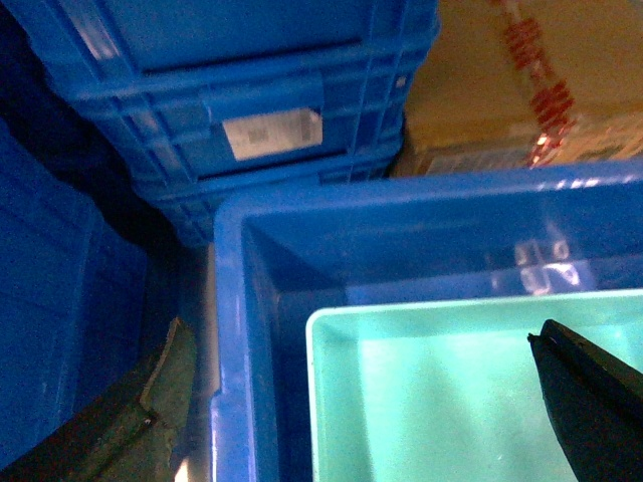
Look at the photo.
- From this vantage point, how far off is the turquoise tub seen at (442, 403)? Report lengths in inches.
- 14.4 inches
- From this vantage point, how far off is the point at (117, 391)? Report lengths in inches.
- 2.9 inches
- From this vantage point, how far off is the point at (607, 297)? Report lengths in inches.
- 12.2 inches
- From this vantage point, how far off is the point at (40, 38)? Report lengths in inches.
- 10.8 inches
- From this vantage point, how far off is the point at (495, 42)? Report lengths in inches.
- 21.3 inches
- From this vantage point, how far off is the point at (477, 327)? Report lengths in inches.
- 14.8 inches
